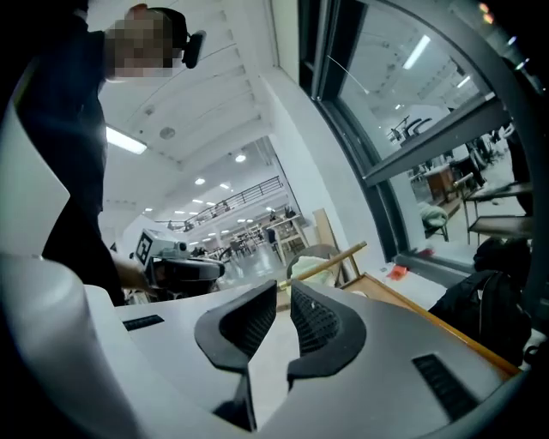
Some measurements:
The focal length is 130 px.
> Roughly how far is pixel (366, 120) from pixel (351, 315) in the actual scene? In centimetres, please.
118.3 centimetres
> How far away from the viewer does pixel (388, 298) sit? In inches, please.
11.2 inches
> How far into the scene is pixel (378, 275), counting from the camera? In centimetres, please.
75.0 centimetres
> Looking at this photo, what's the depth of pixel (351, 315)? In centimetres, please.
5.1 centimetres
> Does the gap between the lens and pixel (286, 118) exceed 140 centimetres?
no
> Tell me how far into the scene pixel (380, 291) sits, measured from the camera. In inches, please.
13.1 inches
